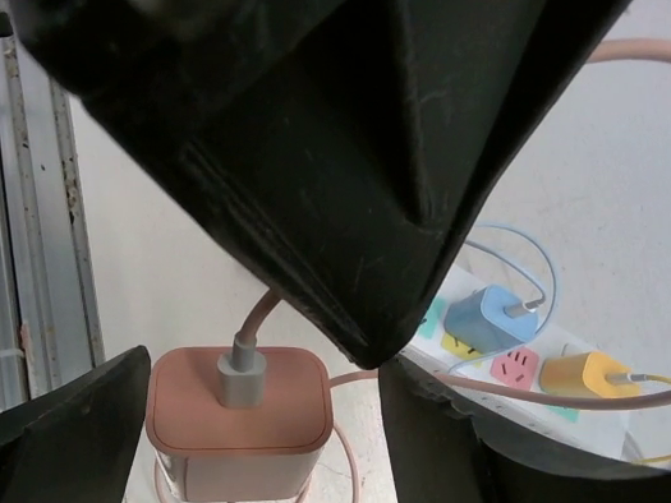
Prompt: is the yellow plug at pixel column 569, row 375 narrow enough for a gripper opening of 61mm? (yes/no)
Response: yes

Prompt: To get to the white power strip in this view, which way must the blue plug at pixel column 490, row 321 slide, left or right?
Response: right

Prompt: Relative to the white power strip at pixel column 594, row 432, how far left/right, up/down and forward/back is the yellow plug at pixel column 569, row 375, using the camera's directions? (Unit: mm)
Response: left 34mm / up 45mm / back 26mm

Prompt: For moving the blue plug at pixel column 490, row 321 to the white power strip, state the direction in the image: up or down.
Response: down

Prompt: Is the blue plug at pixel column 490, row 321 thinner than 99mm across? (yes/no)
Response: yes

